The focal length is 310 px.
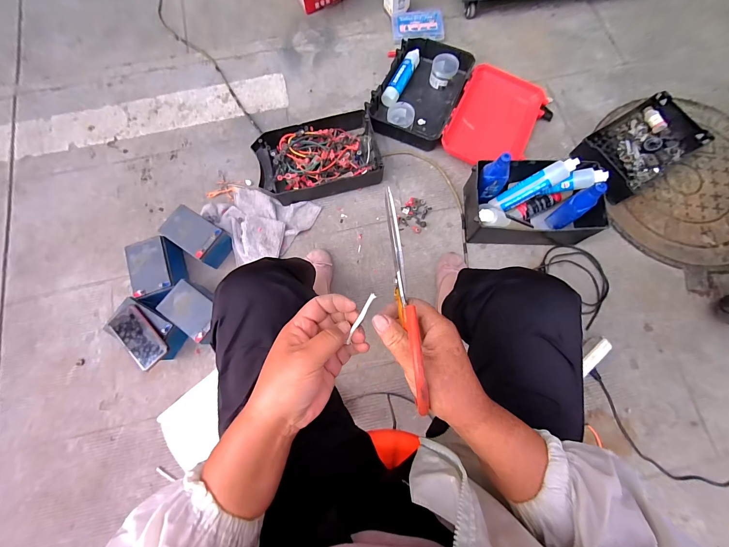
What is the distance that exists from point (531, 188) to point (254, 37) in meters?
1.084

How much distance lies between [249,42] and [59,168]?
75.2 cm

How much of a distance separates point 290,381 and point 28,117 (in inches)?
56.68

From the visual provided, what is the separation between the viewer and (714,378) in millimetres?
759

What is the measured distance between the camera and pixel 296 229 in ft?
2.957

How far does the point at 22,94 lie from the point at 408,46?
132.8cm

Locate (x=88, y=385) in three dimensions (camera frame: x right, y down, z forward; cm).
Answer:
(-71.6, 29.1, 79.4)

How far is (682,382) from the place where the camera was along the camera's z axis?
0.762 m

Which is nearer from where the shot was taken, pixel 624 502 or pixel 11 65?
pixel 624 502

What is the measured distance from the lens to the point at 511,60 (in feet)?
3.521

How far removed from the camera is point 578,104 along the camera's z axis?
99.5 cm

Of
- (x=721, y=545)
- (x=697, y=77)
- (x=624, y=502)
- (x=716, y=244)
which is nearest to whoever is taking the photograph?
(x=624, y=502)

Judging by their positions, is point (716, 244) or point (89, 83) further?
point (89, 83)

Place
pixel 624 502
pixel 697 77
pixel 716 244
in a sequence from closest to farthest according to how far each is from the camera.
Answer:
pixel 624 502, pixel 716 244, pixel 697 77

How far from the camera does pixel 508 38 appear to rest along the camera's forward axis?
1082 millimetres

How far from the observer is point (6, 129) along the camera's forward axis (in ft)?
3.330

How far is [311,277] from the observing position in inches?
26.61

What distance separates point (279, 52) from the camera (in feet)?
3.581

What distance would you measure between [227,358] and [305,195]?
63.8 cm

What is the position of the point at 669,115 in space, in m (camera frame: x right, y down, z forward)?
(0.912, -0.471, 0.916)

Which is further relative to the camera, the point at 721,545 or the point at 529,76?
the point at 529,76

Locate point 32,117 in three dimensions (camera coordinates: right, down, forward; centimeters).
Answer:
(-110.8, -52.1, 102.1)

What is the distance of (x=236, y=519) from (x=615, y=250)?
104.6 cm
